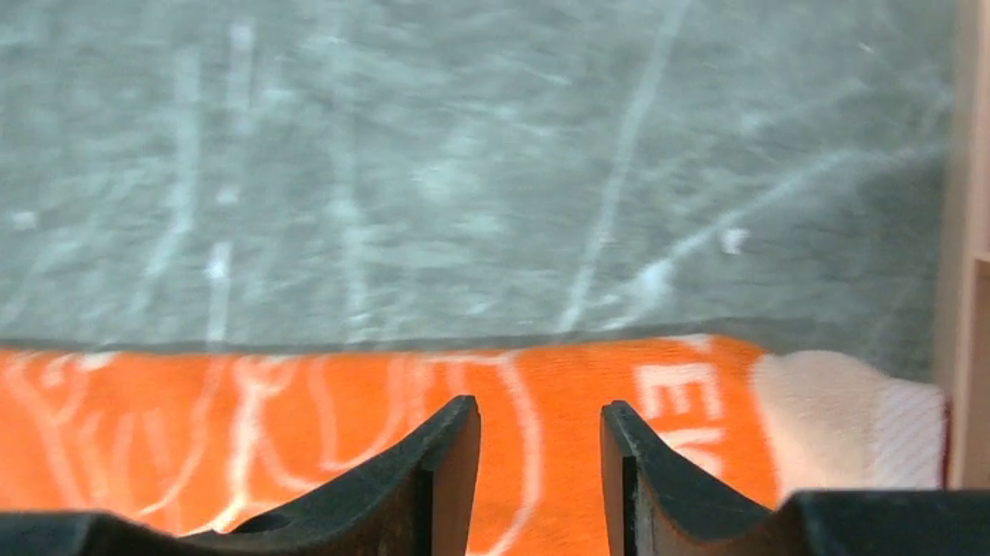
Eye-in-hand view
Query: What's the sideways correction so the jaws line up with the towel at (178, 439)?
1: right: 19.4 cm 2: left: 19.4 cm
Result: 2
Query: What's the z-distance of the towel from the camera?
1: 56.5 cm 2: 31.7 cm 3: 100.9 cm
Result: 2
